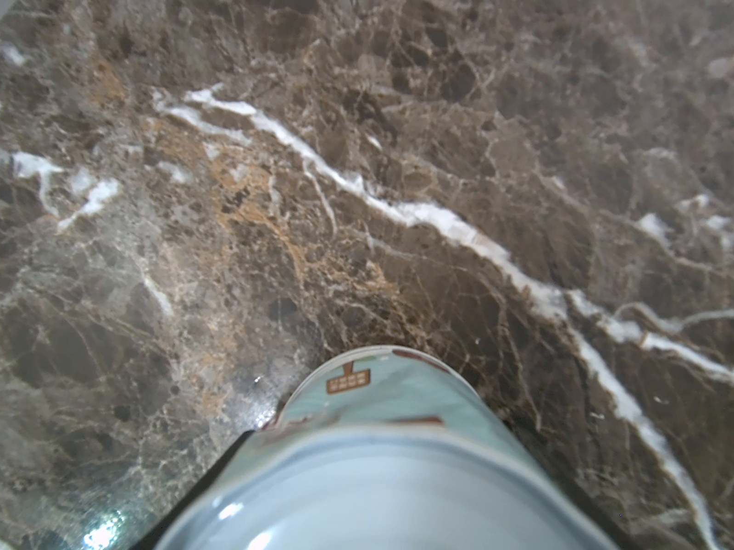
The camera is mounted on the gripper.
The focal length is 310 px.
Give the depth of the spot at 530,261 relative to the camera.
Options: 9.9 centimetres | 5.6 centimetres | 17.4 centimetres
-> 9.9 centimetres
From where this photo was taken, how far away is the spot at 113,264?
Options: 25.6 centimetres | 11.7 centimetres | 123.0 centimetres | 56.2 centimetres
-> 11.7 centimetres
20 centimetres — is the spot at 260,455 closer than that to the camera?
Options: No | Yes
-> Yes
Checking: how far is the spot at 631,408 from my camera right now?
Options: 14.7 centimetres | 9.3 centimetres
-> 9.3 centimetres
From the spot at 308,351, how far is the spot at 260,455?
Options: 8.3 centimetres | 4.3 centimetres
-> 4.3 centimetres
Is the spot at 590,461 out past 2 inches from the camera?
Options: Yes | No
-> Yes
